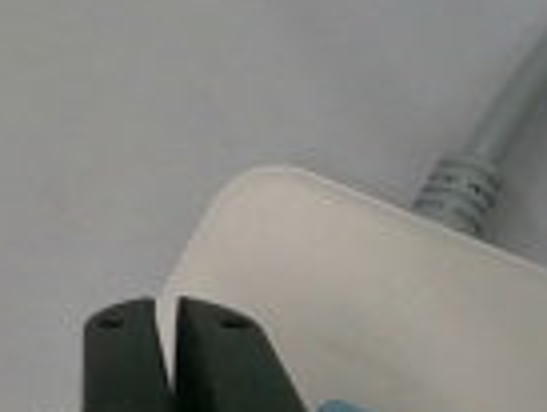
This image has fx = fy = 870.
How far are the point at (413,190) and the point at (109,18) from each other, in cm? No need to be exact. 8 centimeters
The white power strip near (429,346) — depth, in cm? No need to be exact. 14 centimeters
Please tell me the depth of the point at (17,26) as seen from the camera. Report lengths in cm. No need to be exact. 20 centimeters
